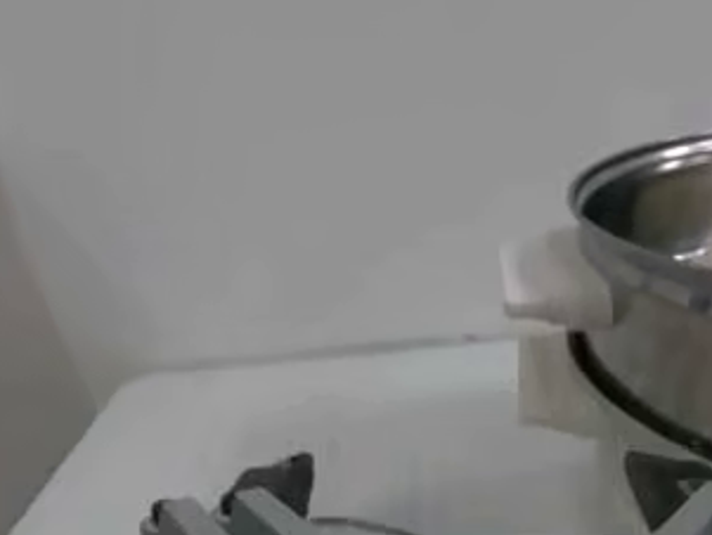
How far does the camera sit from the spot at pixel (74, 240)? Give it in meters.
0.725

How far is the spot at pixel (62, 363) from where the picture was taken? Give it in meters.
0.766

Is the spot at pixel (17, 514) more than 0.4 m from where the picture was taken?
yep

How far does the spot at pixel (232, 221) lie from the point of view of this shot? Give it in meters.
0.709

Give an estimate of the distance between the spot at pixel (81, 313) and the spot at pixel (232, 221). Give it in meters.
0.172

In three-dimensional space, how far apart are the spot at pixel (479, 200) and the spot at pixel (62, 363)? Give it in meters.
0.423

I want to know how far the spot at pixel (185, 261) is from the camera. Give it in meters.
0.724

